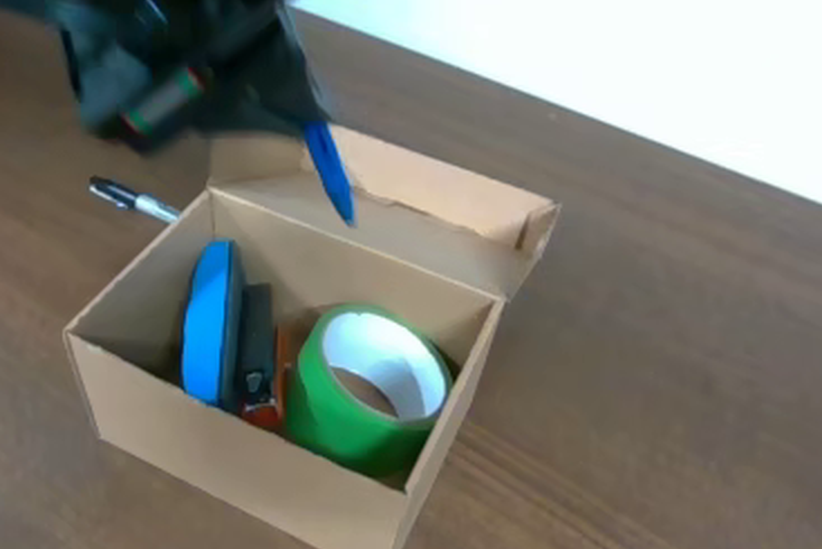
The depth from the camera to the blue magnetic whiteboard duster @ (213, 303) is 41.3 cm.
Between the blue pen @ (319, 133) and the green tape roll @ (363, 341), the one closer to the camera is the blue pen.
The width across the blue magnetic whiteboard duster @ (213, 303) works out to 3.0 cm.
